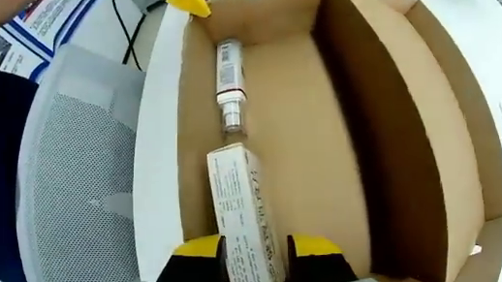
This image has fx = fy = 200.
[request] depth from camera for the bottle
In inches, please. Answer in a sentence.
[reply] The picture puts the bottle at a depth of 8.0 inches.
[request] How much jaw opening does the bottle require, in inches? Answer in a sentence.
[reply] The bottle is approximately 1.1 inches in width.
